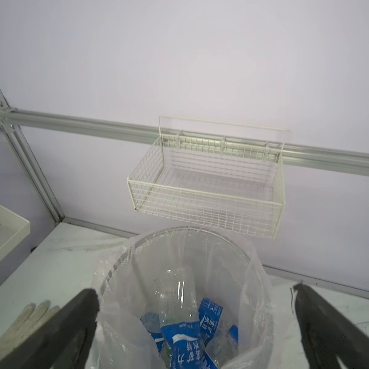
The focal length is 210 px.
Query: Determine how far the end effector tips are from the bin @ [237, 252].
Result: The bin @ [237, 252] lies roughly 30.0 centimetres from the fingertips.
